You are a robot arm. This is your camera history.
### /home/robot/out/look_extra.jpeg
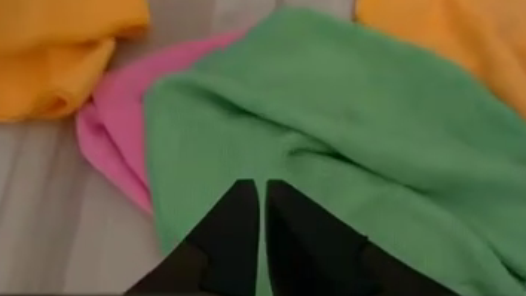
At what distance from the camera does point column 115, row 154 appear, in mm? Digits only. 301
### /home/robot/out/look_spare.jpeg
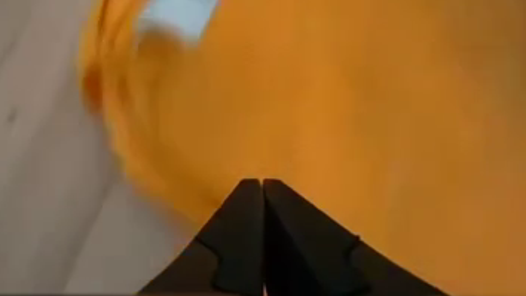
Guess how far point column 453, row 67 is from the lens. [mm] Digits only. 193
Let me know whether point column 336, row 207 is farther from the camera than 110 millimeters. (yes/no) yes
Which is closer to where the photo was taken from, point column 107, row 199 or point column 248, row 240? point column 248, row 240
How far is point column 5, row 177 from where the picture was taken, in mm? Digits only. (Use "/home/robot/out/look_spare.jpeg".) 150
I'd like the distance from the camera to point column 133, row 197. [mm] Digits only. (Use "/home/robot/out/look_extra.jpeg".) 301
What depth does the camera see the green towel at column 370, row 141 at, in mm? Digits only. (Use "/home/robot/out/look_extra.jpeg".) 314
